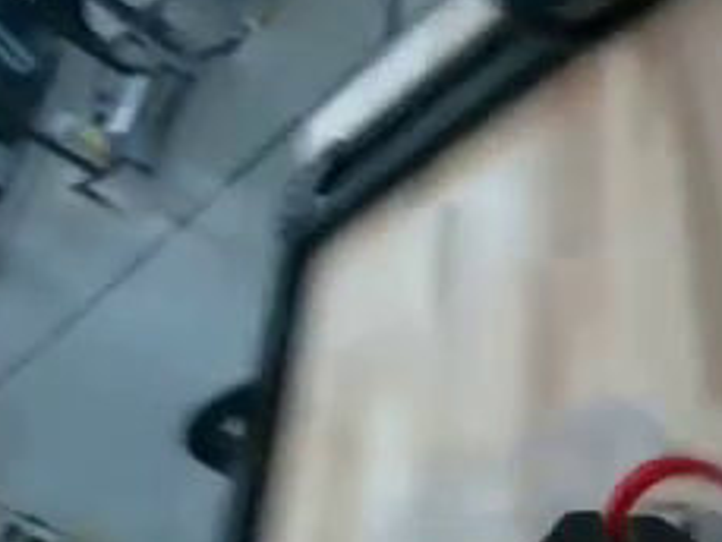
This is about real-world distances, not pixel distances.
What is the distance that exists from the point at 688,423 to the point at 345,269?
1.151 feet

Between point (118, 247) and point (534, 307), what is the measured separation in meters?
3.86

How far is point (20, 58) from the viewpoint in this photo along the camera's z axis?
15.693 ft

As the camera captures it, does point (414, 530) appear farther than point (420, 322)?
No

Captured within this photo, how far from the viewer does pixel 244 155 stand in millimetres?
3809

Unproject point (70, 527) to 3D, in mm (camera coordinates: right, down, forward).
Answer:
(-904, 818, 3332)

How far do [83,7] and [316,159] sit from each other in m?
4.18

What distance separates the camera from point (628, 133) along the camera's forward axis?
0.52 m

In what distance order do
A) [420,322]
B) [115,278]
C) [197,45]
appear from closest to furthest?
[420,322], [115,278], [197,45]

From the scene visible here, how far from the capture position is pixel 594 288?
48.4cm

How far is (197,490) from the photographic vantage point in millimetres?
2783

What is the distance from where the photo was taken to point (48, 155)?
5.29 meters

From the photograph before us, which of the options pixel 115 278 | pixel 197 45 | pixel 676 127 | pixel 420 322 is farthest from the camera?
pixel 197 45

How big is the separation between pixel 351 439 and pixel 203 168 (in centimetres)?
361.5

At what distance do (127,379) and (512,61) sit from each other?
10.282ft

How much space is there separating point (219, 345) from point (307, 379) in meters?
2.52

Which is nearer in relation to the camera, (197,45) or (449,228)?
(449,228)

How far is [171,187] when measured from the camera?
429.7 centimetres

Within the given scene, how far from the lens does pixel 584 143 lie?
554 mm

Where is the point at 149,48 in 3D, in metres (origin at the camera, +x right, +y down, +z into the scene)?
(-0.885, -0.946, 4.736)

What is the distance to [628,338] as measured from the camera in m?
0.45

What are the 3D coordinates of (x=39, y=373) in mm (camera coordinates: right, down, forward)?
(-1302, 435, 4435)
